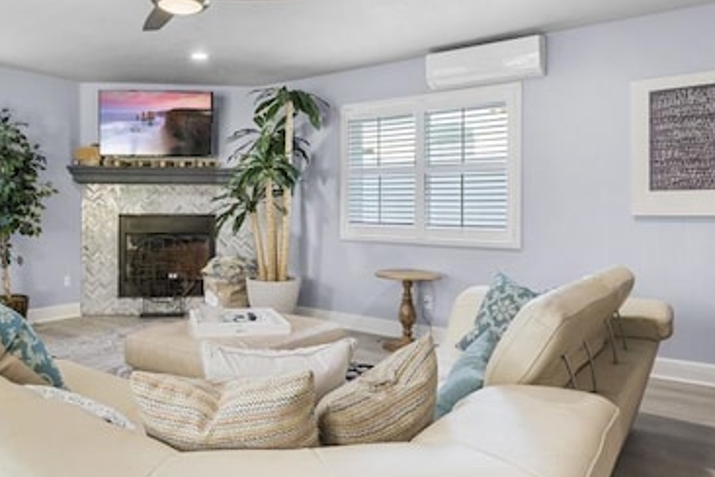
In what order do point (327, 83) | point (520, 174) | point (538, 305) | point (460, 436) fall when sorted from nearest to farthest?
point (460, 436) → point (538, 305) → point (520, 174) → point (327, 83)

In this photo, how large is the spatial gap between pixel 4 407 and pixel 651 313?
2.69m

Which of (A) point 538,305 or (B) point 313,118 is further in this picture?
(B) point 313,118

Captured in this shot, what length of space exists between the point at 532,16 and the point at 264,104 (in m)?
2.39

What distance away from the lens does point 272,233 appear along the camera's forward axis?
17.4 ft

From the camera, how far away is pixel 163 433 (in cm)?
119

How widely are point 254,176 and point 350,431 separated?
4.09 m

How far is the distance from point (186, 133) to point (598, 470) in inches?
202

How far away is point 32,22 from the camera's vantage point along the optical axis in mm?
3587

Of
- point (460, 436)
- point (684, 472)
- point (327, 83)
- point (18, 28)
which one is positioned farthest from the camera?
point (327, 83)

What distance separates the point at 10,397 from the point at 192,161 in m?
4.65

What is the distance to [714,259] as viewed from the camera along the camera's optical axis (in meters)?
4.17

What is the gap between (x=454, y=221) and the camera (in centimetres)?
502

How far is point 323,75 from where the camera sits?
5598 millimetres

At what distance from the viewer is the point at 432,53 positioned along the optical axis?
4814mm

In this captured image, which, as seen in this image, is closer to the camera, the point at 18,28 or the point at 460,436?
the point at 460,436

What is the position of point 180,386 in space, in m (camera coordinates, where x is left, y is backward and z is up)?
(0.40, -1.25, -0.33)

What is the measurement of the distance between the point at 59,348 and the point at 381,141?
329cm

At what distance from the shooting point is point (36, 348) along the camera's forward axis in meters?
1.82

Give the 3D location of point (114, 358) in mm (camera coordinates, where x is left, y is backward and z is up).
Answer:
(1809, -4038, -895)

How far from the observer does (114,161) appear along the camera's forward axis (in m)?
5.45

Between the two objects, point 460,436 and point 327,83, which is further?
point 327,83

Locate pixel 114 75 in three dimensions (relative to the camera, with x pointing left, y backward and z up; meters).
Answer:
(2.38, -5.21, 1.60)
